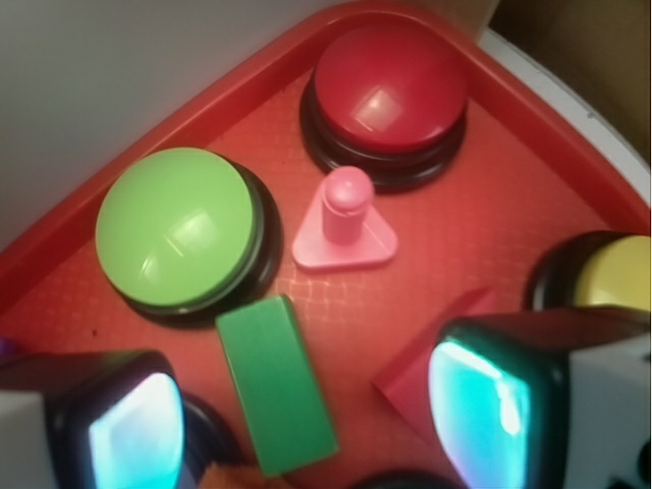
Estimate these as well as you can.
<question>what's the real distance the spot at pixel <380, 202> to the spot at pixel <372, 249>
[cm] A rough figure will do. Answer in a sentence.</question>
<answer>The vector from the spot at pixel <380, 202> to the spot at pixel <372, 249> has a length of 3 centimeters.</answer>
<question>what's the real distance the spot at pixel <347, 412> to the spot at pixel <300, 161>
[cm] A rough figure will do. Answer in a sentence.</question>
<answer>The vector from the spot at pixel <347, 412> to the spot at pixel <300, 161> has a length of 13 centimeters.</answer>
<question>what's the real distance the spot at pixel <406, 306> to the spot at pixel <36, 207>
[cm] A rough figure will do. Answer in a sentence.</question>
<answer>The vector from the spot at pixel <406, 306> to the spot at pixel <36, 207> has a length of 19 centimeters.</answer>
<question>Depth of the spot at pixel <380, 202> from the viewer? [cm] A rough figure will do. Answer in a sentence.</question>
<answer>From the viewpoint of this photo, the spot at pixel <380, 202> is 17 centimeters away.</answer>
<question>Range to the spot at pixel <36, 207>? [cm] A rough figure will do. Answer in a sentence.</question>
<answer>The camera sees the spot at pixel <36, 207> at a depth of 16 centimeters.</answer>
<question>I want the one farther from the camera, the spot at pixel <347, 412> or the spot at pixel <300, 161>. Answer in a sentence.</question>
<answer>Of the spot at pixel <347, 412> and the spot at pixel <300, 161>, the more remote from the camera is the spot at pixel <300, 161>.</answer>
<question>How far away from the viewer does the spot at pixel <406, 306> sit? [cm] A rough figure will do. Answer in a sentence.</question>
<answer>From the viewpoint of this photo, the spot at pixel <406, 306> is 16 centimeters away.</answer>
